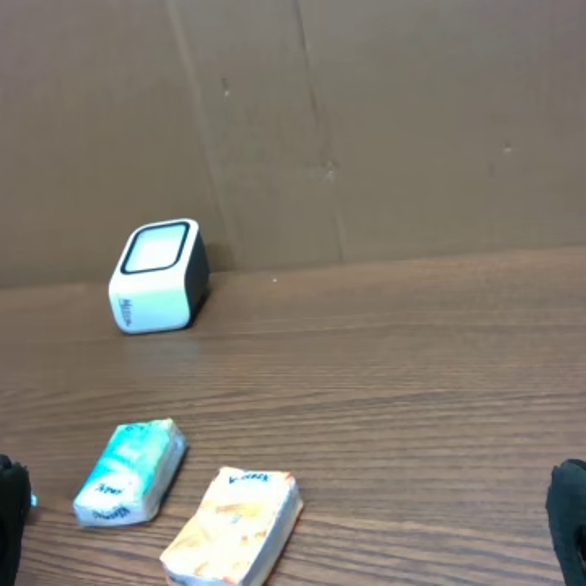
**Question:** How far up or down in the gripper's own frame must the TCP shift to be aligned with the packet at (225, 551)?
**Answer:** 6.6 inches down.

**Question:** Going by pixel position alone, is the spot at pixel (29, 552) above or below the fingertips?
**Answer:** Below.

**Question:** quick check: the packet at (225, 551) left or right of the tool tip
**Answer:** Left.

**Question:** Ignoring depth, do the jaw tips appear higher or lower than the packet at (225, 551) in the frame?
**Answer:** Higher.

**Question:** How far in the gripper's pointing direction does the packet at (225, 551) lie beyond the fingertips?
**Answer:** 4.8 inches.

